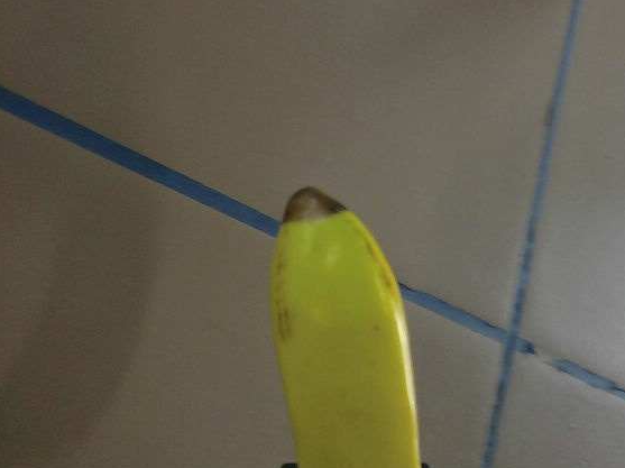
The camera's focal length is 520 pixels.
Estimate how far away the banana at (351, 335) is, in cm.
13.4
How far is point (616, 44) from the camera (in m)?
0.43
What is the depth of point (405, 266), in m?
0.33
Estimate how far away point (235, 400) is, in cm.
27.5
